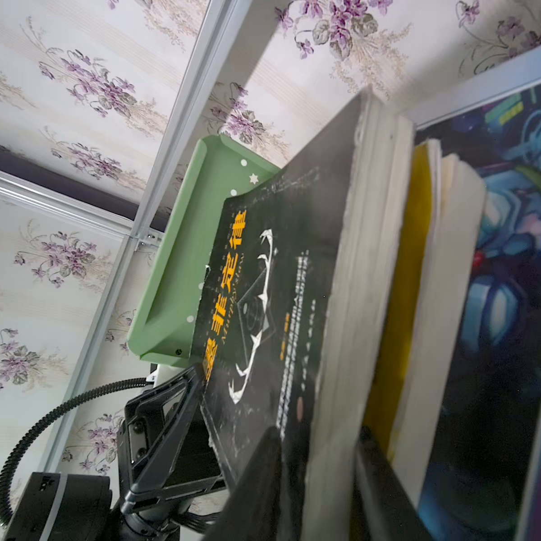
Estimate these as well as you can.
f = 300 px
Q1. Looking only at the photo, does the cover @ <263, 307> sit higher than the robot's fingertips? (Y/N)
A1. Y

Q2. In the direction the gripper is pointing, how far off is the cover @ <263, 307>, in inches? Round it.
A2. 2

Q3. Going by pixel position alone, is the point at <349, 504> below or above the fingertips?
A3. below

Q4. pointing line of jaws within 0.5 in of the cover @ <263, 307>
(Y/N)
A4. N

